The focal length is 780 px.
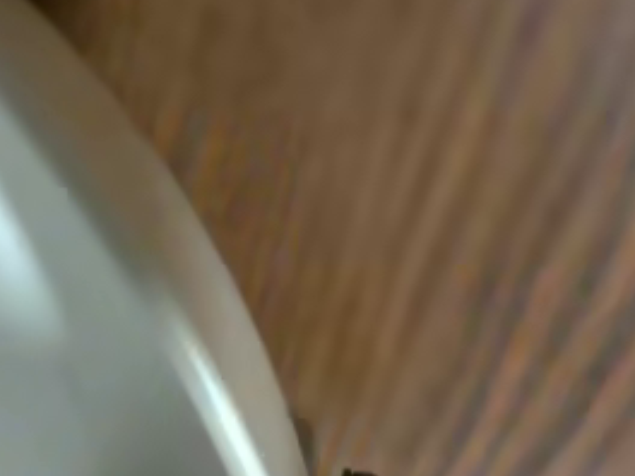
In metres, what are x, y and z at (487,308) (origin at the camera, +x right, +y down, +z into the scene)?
(0.020, 0.009, 0.096)

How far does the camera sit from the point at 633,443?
0.099 m

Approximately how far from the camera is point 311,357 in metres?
0.101

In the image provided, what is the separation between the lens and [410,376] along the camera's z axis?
100 mm

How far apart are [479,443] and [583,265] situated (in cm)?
2.7

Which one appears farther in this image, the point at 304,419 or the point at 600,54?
the point at 304,419

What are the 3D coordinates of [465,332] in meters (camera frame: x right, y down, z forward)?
(0.018, 0.012, 0.097)

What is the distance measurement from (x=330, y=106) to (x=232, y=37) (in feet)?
0.045

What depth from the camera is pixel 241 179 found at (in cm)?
9.5

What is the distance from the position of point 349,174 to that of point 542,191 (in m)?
0.022

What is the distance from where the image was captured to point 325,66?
0.089 meters

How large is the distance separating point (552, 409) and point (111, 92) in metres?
0.067

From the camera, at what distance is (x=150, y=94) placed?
0.093m

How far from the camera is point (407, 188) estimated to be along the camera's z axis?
0.302 ft

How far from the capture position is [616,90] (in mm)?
85

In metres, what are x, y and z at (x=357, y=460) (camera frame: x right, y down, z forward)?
(0.005, 0.030, 0.105)

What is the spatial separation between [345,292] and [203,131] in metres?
0.026

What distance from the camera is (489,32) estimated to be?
0.279ft
